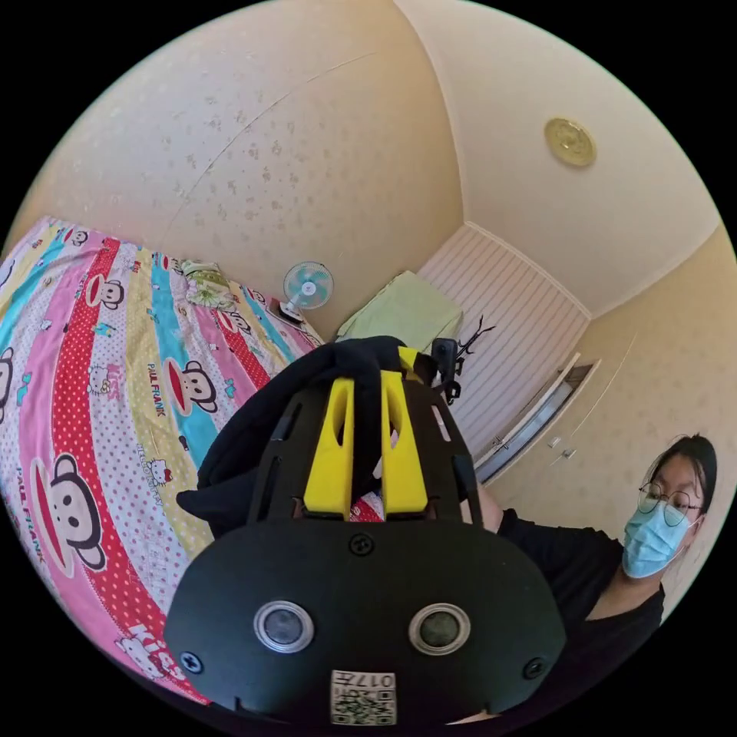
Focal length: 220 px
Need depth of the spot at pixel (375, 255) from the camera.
About 187 centimetres.
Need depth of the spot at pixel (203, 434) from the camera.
About 41 centimetres.
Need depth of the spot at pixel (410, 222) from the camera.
About 179 centimetres.
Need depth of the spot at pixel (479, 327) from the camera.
About 228 centimetres.
